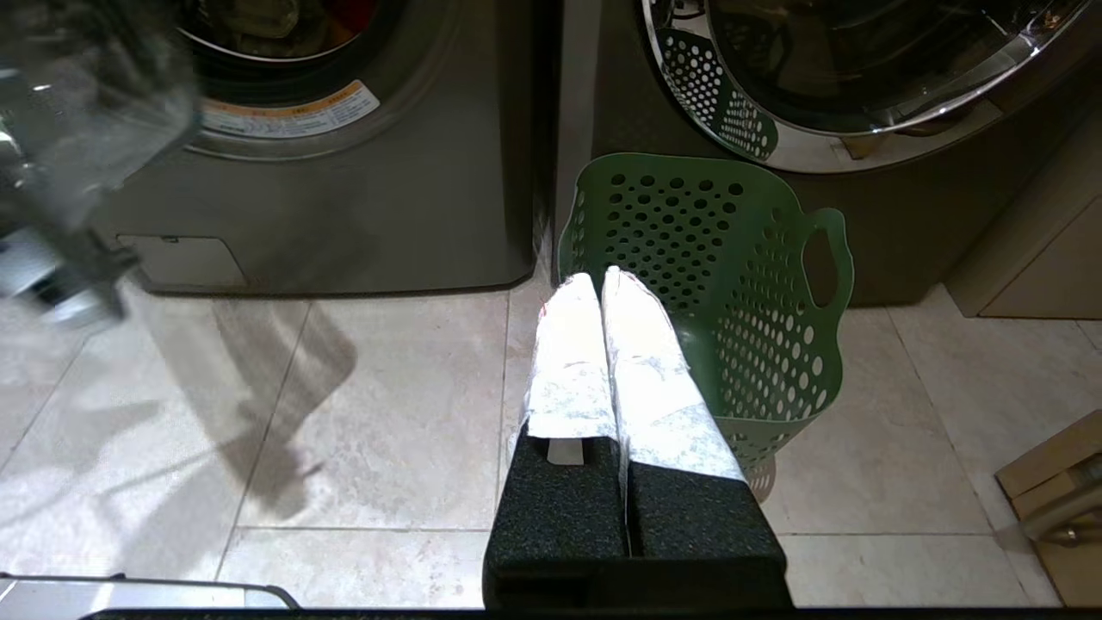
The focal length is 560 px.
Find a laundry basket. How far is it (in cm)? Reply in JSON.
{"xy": [690, 220], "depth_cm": 78.8}
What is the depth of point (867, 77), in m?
0.65
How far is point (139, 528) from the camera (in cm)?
70.3
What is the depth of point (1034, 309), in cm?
95.1
